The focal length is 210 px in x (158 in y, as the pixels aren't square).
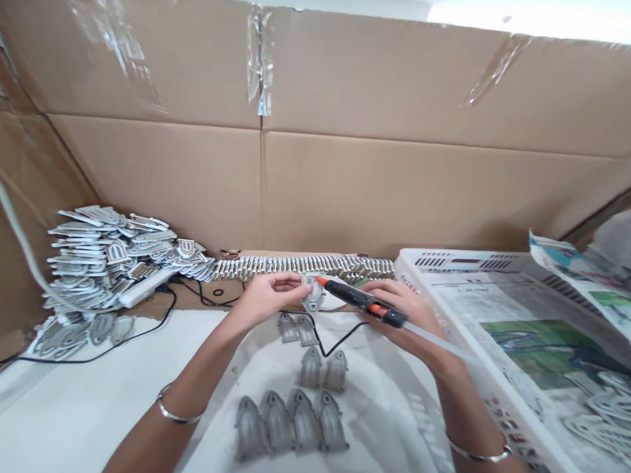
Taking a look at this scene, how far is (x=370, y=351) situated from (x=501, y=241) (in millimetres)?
549

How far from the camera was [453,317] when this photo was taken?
36.7cm

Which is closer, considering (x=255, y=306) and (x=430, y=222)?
(x=255, y=306)

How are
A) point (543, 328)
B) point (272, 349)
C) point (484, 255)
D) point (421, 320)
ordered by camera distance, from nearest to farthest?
point (421, 320) → point (272, 349) → point (543, 328) → point (484, 255)

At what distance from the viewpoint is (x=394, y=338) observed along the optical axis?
0.25 metres

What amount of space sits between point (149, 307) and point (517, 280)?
932 millimetres

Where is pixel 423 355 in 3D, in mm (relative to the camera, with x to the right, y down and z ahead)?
(116, 173, 238)

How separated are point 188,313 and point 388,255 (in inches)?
21.44

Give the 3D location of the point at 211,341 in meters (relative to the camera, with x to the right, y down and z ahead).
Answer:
(-0.118, 0.158, 0.229)

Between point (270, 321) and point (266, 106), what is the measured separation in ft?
1.76

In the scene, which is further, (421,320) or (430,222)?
(430,222)

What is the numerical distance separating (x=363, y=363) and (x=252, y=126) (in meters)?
0.60

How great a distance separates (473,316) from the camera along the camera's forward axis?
1.543ft

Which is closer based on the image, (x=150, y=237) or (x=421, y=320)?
(x=421, y=320)

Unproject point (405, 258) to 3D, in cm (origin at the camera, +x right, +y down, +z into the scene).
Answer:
(21.1, 6.9, 51.8)

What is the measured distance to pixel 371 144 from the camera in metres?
0.40

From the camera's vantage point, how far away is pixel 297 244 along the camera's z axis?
560 millimetres

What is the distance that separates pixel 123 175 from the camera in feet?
1.26

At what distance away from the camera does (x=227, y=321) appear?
237mm

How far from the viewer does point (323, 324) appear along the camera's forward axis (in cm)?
46.3

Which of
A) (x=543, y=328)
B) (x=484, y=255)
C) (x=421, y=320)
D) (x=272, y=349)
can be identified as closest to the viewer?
(x=421, y=320)

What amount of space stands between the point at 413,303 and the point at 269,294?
0.567ft

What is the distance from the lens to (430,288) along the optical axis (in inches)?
16.96
